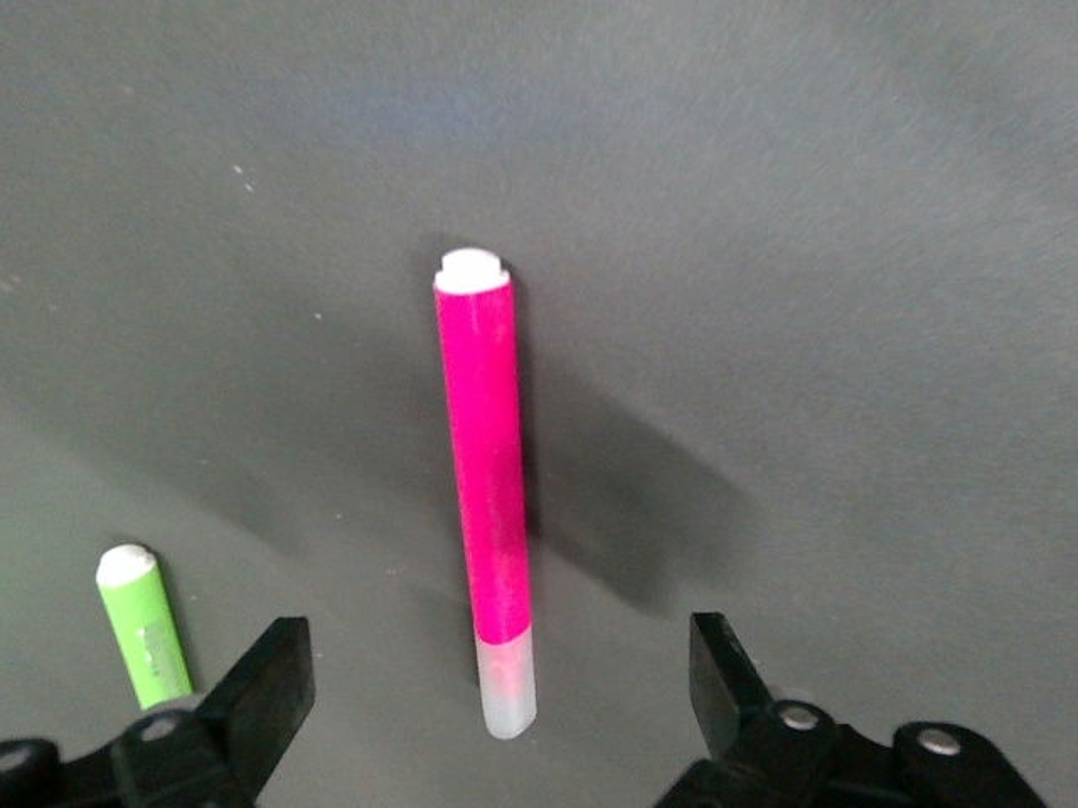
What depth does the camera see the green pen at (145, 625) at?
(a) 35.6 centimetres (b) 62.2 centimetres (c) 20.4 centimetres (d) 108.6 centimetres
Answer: (c) 20.4 centimetres
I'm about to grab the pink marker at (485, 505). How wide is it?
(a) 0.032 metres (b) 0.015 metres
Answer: (b) 0.015 metres
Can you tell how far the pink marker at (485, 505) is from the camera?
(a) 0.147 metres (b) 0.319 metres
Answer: (a) 0.147 metres
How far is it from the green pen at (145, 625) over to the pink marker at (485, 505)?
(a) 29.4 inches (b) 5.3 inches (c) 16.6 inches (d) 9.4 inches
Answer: (b) 5.3 inches
